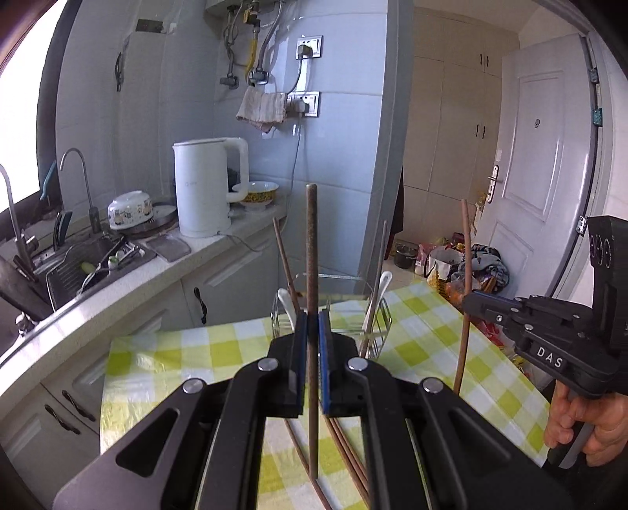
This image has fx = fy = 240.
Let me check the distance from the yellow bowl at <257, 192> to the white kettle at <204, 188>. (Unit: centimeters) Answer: Roughly 19.3cm.
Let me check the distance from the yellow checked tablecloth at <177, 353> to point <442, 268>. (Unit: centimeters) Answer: Roughly 173.8cm.
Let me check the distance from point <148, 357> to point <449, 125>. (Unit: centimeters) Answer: Roughly 263.4cm.
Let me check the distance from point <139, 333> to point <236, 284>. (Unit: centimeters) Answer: Roughly 36.1cm.
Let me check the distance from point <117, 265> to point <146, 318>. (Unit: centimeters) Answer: Roughly 14.3cm.
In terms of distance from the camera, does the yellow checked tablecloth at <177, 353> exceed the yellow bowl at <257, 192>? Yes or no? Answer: No.
